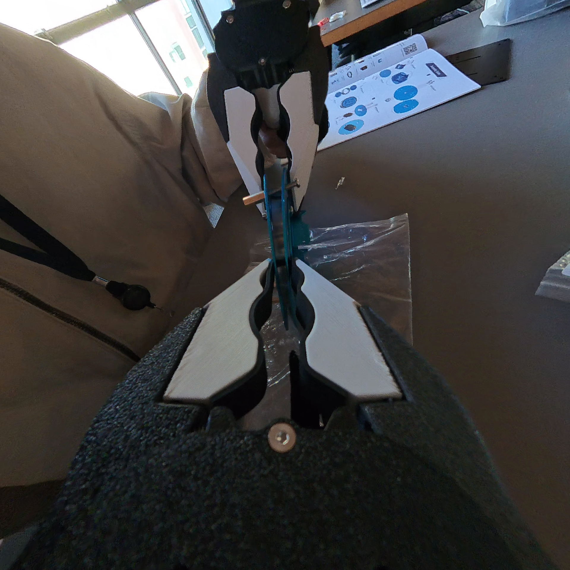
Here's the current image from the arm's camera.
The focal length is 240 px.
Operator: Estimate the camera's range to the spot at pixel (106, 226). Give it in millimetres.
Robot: Approximately 290mm.
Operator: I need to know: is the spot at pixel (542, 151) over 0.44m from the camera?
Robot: No.
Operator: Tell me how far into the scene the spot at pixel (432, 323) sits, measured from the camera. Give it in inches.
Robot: Approximately 7.0in.
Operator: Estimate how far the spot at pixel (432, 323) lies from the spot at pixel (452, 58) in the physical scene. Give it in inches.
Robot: Approximately 18.9in.
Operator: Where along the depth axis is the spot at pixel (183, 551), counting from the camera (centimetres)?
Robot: Approximately 3.8cm.
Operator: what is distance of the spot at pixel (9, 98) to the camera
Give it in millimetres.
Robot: Approximately 234mm.
